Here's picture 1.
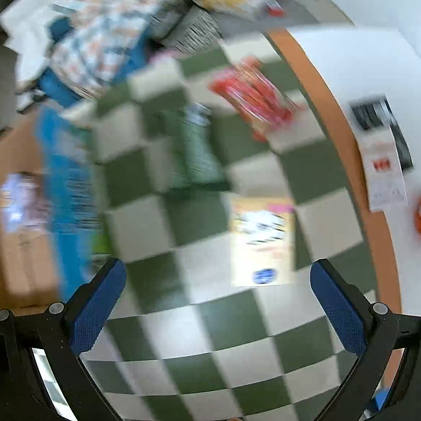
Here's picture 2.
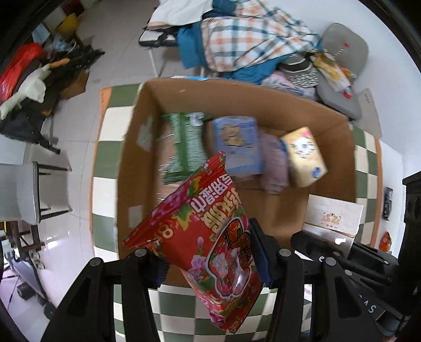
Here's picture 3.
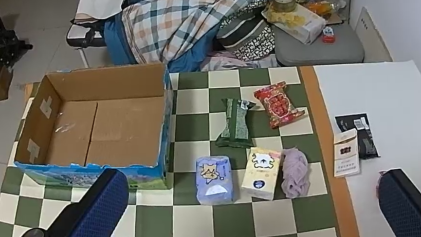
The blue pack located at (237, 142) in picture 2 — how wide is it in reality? The blue pack located at (237, 142) in picture 2: about 6.9 cm.
